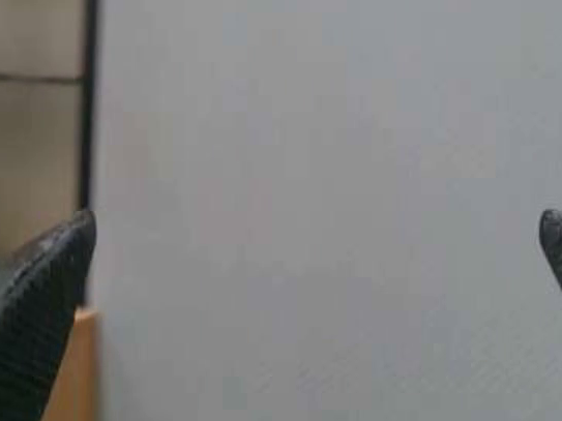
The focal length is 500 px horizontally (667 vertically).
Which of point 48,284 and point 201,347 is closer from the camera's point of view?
point 48,284

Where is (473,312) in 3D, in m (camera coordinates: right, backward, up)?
(0.138, -0.363, -0.055)

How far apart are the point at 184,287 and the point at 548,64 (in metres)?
0.301

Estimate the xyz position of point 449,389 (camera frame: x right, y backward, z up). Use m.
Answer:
(0.124, -0.372, -0.099)

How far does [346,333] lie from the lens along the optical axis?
0.392 m

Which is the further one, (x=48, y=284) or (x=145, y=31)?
(x=145, y=31)

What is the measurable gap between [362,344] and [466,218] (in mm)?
104

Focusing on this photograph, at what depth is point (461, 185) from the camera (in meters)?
0.357

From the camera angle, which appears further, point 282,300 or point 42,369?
point 282,300

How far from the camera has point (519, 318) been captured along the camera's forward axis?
0.354 meters

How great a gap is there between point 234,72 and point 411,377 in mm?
222

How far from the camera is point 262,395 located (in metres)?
0.419

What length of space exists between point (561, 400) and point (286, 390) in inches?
7.88

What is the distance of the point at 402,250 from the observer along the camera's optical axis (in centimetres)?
37.4

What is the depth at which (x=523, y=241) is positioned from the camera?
1.145ft

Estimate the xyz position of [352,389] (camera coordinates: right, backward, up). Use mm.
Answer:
(56, -395, -105)

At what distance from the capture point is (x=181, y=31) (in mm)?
412

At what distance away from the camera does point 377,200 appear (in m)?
0.376

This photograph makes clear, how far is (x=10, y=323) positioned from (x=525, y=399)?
360 millimetres

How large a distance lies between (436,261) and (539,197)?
0.247 ft

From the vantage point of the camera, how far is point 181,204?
16.78 inches
